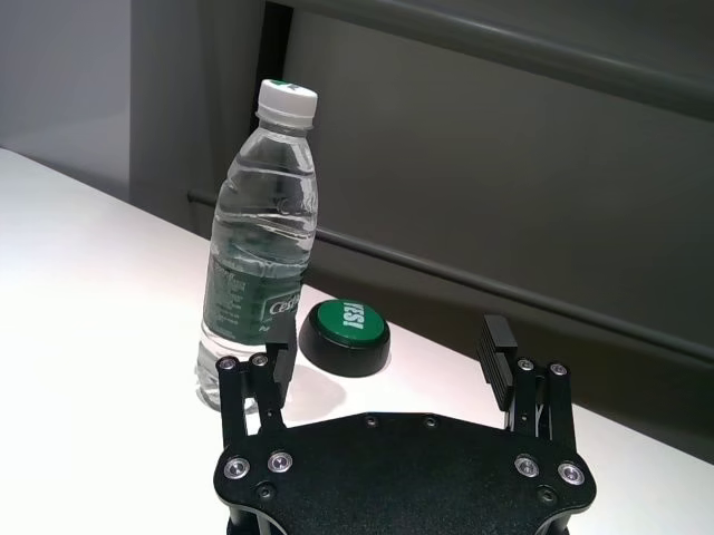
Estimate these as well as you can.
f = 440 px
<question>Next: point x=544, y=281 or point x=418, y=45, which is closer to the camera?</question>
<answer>Point x=418, y=45</answer>
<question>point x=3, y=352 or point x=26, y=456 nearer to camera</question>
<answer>Point x=26, y=456</answer>
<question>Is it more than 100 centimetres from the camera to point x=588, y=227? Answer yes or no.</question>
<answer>No</answer>
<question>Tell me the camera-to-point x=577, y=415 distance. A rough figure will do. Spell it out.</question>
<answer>Forty-three centimetres</answer>
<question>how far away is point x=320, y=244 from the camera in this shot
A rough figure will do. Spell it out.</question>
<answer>One hundred two centimetres</answer>
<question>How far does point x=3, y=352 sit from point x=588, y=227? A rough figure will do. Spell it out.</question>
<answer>Ninety centimetres</answer>
